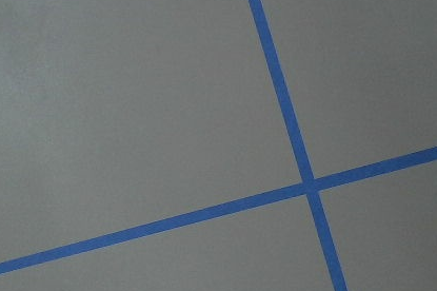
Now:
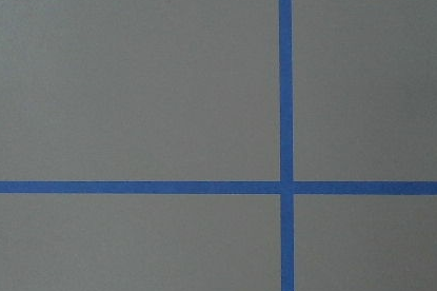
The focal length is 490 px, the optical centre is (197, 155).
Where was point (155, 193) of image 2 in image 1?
[193, 223]
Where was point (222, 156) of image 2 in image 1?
[243, 174]
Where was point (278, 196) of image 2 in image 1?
[304, 197]
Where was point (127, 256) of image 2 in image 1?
[184, 287]
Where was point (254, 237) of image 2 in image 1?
[293, 240]
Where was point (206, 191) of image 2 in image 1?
[238, 209]
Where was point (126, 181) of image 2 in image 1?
[165, 219]
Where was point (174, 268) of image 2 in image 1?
[228, 287]
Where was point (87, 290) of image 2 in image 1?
out of view
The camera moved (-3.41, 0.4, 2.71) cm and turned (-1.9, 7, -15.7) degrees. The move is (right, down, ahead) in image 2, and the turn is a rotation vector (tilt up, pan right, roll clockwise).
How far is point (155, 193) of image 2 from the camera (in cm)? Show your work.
Same point in image 1: (193, 223)
Lens distortion: small
With the camera's turn undone = (193, 223) rotated by (1.9, -7, 15.7) degrees = (117, 195)
Disparity in x = 117 - 155 = -38 px
Pixels from centre = 117 - 197 = -80 px
Depth = (focal length * move right - pixels from centre * move ahead) / disparity = (490 * (-3.41) - (-80) * 2.71) / (-38) = (-1670.9 - (-216.8)) / (-38) = -1454.1 / (-38) = 38.3 cm
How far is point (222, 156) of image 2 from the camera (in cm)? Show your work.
Same point in image 1: (243, 174)
Lens distortion: small
With the camera's turn undone = (243, 174) rotated by (1.9, -7, 15.7) degrees = (179, 161)
Disparity in x = 179 - 222 = -43 px
Pixels from centre = 179 - 197 = -18 px
Depth = (focal length * move right - pixels from centre * move ahead) / disparity = (490 * (-3.41) - (-18) * 2.71) / (-43) = (-1670.9 - (-48.78)) / (-43) = -1622.12 / (-43) = 37.7 cm
